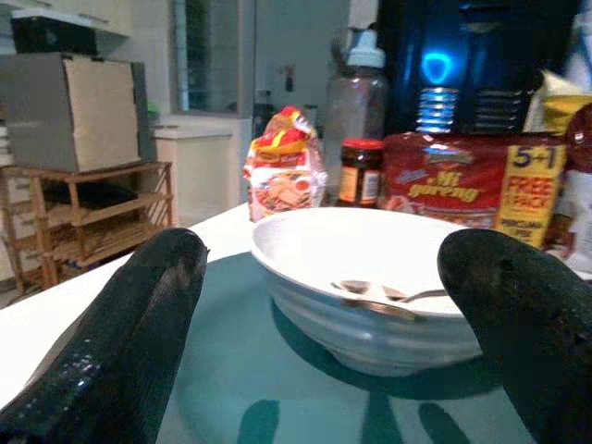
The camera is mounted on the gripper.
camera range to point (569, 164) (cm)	36
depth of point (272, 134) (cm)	45
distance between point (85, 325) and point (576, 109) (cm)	52
